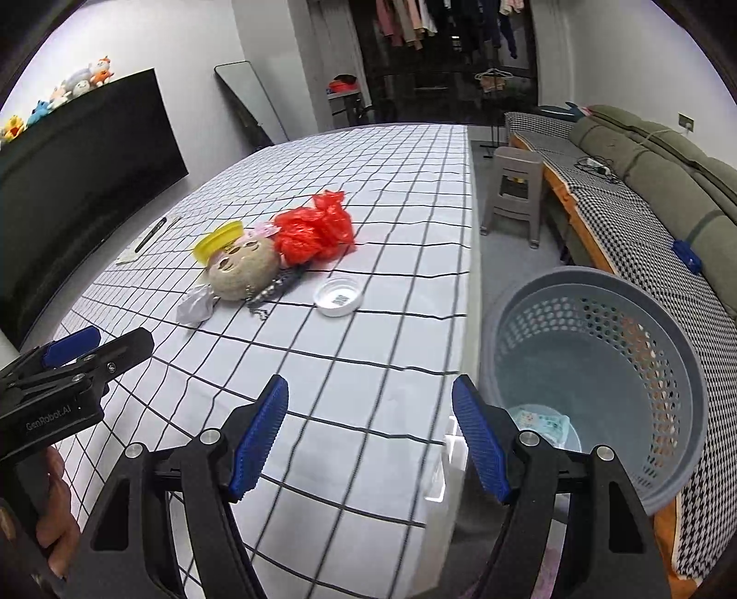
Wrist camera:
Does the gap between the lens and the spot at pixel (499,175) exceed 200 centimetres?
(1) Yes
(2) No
(2)
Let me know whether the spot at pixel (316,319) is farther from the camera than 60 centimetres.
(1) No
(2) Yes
(1)
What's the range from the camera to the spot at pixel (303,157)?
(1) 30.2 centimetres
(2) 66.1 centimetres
(2)
